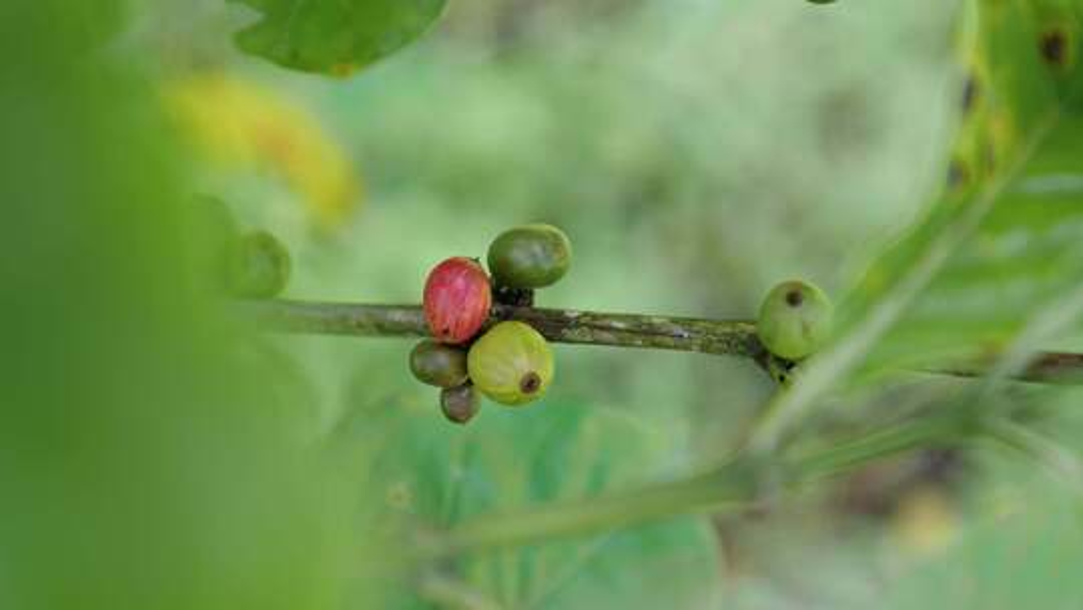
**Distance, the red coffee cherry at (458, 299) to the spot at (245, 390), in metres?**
Close to 0.152 m.

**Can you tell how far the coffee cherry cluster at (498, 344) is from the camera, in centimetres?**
About 29.9 cm from the camera.

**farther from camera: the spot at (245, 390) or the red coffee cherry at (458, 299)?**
That would be the red coffee cherry at (458, 299).

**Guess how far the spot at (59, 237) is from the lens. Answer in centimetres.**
Close to 14.9 cm.

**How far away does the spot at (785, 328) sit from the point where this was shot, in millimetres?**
Depth: 298 mm.

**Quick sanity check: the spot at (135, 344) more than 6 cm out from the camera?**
Yes

